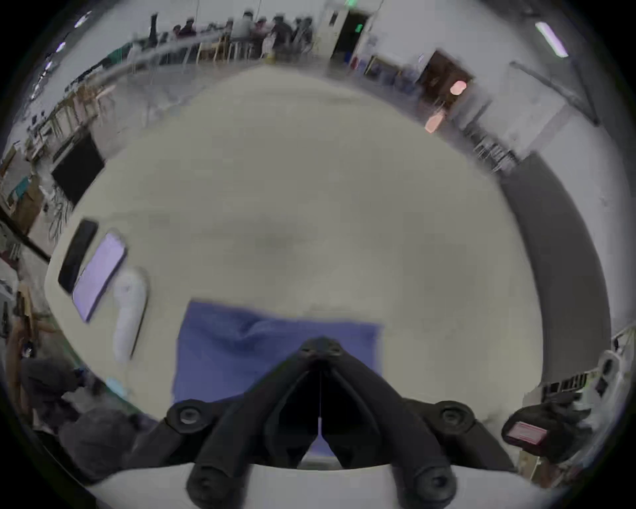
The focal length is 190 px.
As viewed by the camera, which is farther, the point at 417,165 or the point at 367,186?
the point at 417,165

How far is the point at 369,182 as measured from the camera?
0.452m

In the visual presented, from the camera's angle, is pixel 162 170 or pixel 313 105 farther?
pixel 313 105

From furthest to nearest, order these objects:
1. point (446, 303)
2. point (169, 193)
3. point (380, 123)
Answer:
point (380, 123) → point (446, 303) → point (169, 193)

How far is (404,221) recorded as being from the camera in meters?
0.430

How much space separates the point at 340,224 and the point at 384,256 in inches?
4.41

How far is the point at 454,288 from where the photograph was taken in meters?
0.393

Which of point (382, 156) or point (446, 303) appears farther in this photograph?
point (382, 156)

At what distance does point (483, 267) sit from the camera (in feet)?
1.558

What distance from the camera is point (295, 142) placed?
44.3 cm

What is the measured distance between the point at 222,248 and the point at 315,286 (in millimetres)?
169

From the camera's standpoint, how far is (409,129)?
2.526 ft

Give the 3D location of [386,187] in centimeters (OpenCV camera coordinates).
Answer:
(18.2, -18.1, 46.5)

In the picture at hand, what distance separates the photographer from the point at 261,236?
0.315 meters

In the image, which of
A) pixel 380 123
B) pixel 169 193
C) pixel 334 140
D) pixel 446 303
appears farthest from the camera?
pixel 380 123

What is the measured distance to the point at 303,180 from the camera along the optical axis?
0.393 m

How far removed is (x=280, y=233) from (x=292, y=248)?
3.6cm

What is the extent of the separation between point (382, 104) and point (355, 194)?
94.2cm

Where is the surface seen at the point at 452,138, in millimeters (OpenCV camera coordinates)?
(3182, -2774, 3169)

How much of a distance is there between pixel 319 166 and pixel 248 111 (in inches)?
13.45

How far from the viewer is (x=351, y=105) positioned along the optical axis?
68.4 centimetres

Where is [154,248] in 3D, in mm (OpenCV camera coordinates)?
(-288, -12, 249)

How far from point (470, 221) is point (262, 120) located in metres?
0.807
